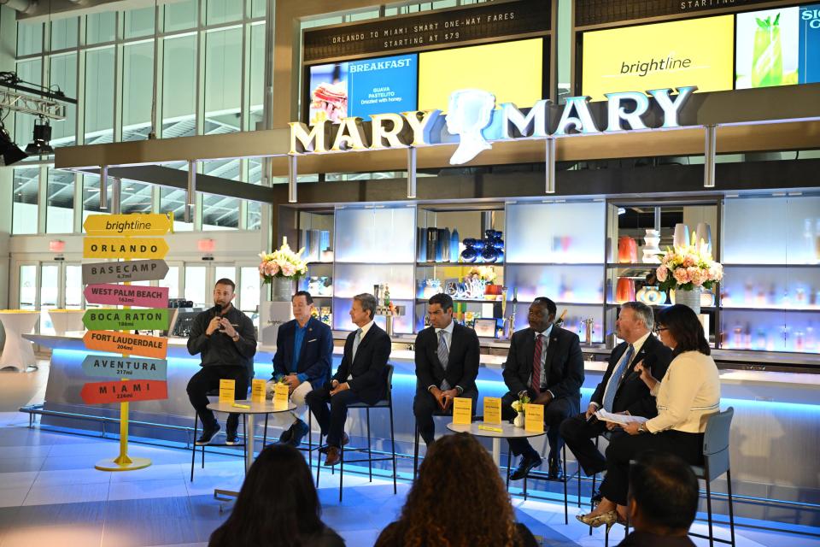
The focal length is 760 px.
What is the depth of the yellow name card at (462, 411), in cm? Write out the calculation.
Endpoints: (461, 397), (461, 425)
True size ≈ 16.1 cm
Size in pixels = 425 − 397 = 28 px
Distance from the camera = focal length × true size ÷ size in pixels = 760 × 16.1 ÷ 28 = 437.0 cm
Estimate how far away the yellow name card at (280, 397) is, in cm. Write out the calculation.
Endpoints: (282, 382), (277, 408)
True size ≈ 17.3 cm
Size in pixels = √((282 − 277)² + (408 − 382)²) = 26 px
Distance from the camera = focal length × true size ÷ size in pixels = 760 × 17.3 ÷ 26 = 505.7 cm
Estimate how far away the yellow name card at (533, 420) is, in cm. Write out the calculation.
Endpoints: (534, 404), (534, 433)
True size ≈ 16.7 cm
Size in pixels = 433 − 404 = 29 px
Distance from the camera = focal length × true size ÷ size in pixels = 760 × 16.7 ÷ 29 = 437.7 cm
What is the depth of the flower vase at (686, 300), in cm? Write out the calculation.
Endpoints: (674, 301), (701, 301)
True size ≈ 20.0 cm
Size in pixels = 701 − 674 = 27 px
Distance from the camera = focal length × true size ÷ size in pixels = 760 × 20.0 ÷ 27 = 563.0 cm
